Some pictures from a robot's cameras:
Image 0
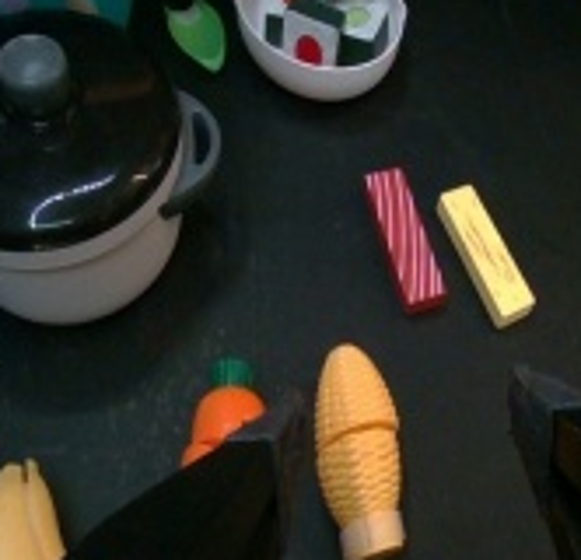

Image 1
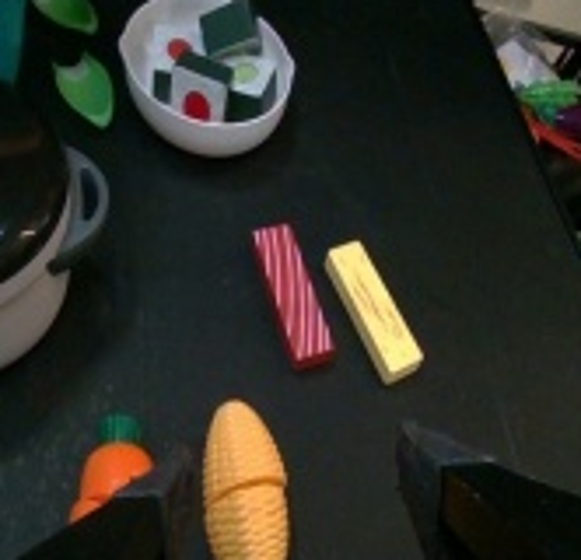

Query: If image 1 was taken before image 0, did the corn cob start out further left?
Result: Yes.
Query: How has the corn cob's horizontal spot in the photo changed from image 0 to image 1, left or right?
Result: Left.
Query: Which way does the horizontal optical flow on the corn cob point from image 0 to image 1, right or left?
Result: Left.
